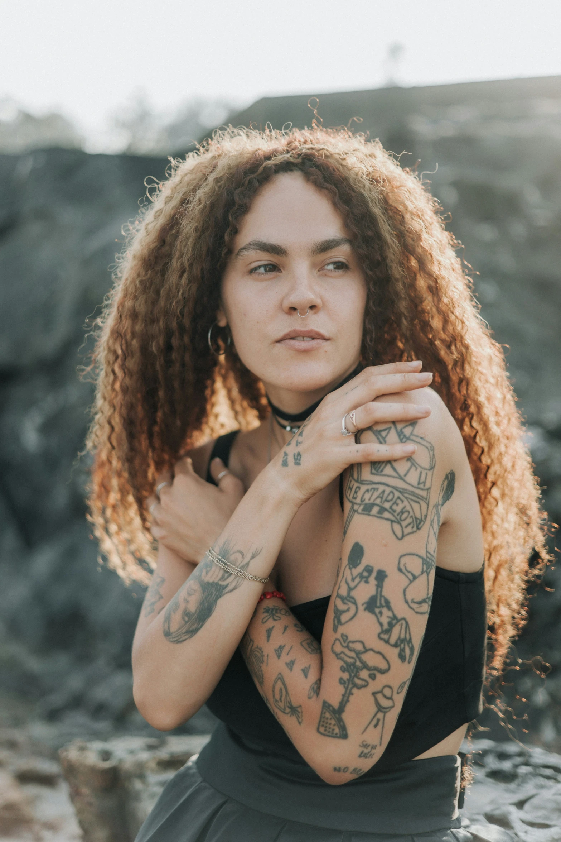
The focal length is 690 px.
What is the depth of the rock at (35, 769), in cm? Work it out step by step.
Edges: (10, 768), (61, 773)
True span: about 32.6 cm
Span in the image = sqrt((61 - 10)^2 + (773 - 768)^2) = 51 px
Depth = focal length * true span / span in the image = 690 * 32.6 / 51 = 441.1 cm
